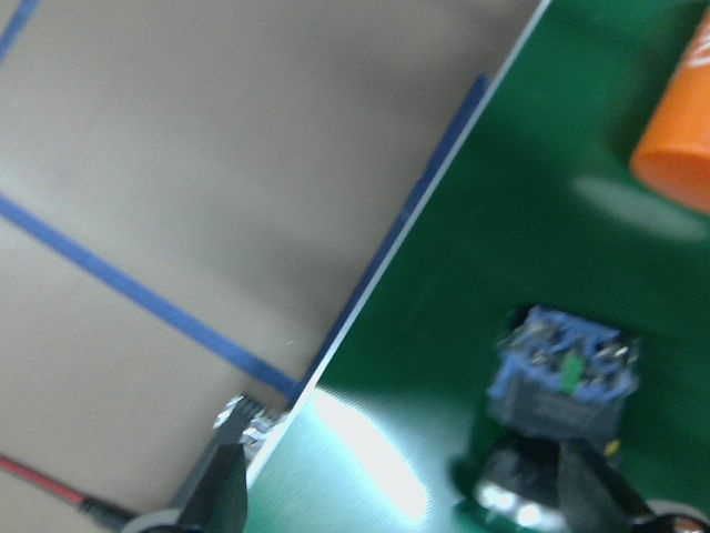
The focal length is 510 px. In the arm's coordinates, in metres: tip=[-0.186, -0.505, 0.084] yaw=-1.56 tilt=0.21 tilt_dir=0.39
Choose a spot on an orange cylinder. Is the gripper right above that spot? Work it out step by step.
Orange cylinder: pixel (671, 154)
Where the gripper would land: (398, 435)
Error right in the picture ≈ 0.091 m
Error up in the picture ≈ 0.092 m
Picture right, in the arm's axes = (cos(yaw), sin(yaw)) = (cos(-1.56), sin(-1.56)) = (0.011, -1.000)
Picture up, in the arm's axes = (-sin(yaw), cos(yaw)) = (1.000, 0.011)
Move = error right × picture right + error up × picture up = 0.091 × (0.011, -1.000) + 0.092 × (1.000, 0.011) = (0.093, -0.090) m
New position = tip + move = (-0.186, -0.505) + (0.093, -0.090) = (-0.093, -0.595) m
Distance to move = √(0.093² + (-0.090)²) = 0.129 m
Lined up (within 0.02 m)? 0.129 ≥ 0.02, so no
